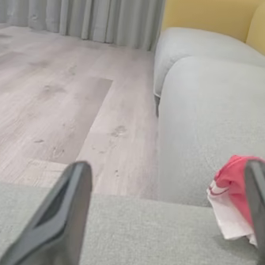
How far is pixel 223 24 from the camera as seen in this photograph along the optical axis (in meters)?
2.63

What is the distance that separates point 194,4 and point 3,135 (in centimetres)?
177.4

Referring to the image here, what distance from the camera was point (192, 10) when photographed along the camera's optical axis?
8.709ft

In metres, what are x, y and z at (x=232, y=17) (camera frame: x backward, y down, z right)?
(-2.611, -0.788, 0.687)

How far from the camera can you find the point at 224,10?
8.559 ft

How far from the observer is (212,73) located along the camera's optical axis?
3.999 ft

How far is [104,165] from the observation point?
128.5cm

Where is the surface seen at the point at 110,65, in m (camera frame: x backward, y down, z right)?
(-2.673, -0.457, -0.145)

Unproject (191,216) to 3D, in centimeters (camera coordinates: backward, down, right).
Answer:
(-38.5, 8.5, 6.0)

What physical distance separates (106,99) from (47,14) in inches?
73.97

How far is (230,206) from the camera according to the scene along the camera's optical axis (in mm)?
339

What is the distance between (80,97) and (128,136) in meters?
0.48

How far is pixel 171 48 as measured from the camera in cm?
187.0

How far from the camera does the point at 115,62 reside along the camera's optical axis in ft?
9.18

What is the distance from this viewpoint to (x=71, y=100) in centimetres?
184.6

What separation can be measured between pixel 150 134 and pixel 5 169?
0.63m

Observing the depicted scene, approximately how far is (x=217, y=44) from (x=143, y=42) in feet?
5.28
